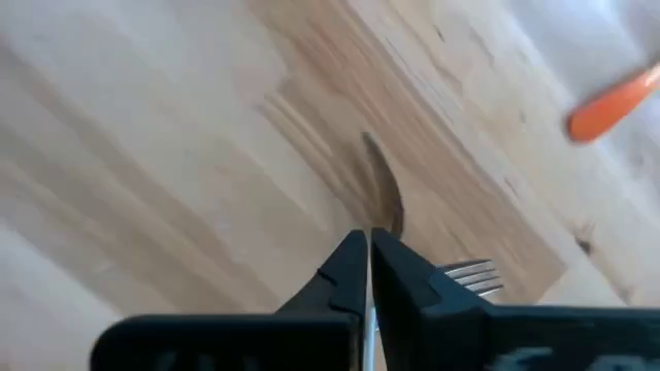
The distance from the camera to the spot at 29,170 is 13 centimetres.
The spot at 435,94 has a depth from the camera of 16 centimetres.
The distance between the lens and the spot at 606,46 is 17 centimetres.
The distance from the camera to the spot at 318,262 is 16 centimetres.
The camera sees the spot at 470,126 at a depth of 16 centimetres.
The segment joining the spot at 606,46 and the spot at 318,262 has a length of 18 centimetres.
The real-world distance between the spot at 29,74 and the spot at 29,170 is approximately 4 centimetres.
